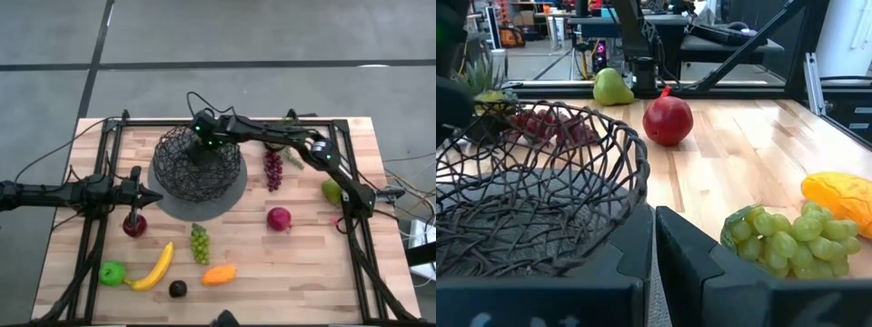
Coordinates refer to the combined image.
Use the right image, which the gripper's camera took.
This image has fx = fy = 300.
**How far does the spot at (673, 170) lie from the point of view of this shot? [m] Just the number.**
0.393

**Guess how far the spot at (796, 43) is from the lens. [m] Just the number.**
0.687

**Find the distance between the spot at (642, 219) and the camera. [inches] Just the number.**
3.6

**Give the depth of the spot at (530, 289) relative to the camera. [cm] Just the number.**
3.3

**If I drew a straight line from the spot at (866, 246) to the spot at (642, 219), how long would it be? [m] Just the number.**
0.283

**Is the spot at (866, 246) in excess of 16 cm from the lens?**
yes

